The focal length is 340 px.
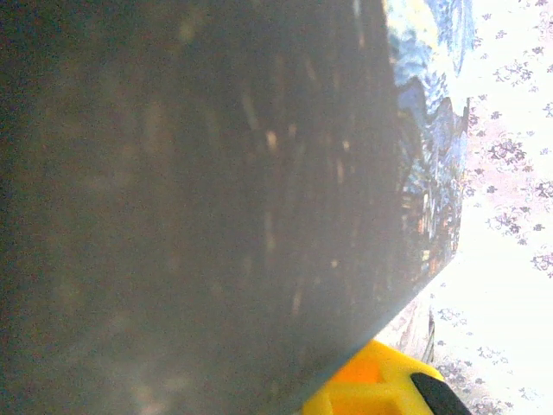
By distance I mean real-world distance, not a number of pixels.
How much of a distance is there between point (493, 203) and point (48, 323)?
0.63m

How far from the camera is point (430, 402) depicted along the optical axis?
0.175 feet

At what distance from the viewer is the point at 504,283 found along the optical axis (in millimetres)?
557

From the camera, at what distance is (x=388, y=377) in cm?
6.0

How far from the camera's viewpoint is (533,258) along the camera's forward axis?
52.8 centimetres

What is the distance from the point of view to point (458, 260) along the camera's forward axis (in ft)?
1.93

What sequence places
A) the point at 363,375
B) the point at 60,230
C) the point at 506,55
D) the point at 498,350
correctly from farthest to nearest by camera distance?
the point at 498,350 > the point at 506,55 > the point at 363,375 > the point at 60,230

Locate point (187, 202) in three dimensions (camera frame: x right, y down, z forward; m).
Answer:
(-0.011, -0.001, 0.042)

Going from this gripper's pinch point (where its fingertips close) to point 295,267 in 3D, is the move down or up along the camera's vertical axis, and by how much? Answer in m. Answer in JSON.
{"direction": "up", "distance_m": 0.026}

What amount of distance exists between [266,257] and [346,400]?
0.03 metres

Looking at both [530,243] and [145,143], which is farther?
[530,243]

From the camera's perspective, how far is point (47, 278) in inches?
1.29

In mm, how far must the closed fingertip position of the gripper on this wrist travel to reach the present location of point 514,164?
568

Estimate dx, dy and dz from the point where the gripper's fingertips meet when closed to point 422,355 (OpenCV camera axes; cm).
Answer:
(22.8, 20.3, 44.9)

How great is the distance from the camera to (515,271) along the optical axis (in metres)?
0.55

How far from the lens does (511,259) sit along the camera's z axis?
21.48 inches

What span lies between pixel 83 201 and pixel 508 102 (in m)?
0.62

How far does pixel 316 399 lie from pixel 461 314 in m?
0.65

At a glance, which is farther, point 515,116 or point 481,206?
point 481,206

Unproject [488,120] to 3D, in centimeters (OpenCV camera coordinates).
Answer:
(32.6, -13.7, 52.7)

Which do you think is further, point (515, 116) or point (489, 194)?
point (489, 194)

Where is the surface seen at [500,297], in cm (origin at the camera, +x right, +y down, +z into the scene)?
(36.9, 15.1, 56.3)

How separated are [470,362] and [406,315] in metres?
0.31

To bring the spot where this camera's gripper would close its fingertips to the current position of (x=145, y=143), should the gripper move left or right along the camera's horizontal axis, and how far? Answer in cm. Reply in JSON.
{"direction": "left", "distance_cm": 1.7}

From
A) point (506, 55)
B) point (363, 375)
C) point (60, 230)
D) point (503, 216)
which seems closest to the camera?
point (60, 230)

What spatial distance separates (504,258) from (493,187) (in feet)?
0.39

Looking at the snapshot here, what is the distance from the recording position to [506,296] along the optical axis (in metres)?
0.56
